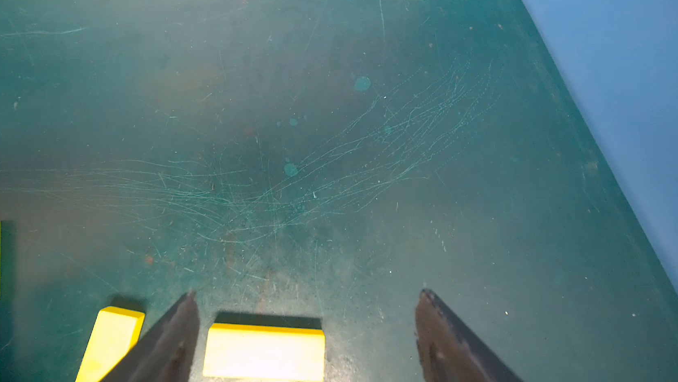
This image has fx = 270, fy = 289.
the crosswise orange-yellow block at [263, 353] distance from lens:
0.214 metres.
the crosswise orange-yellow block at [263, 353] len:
0.093 metres.
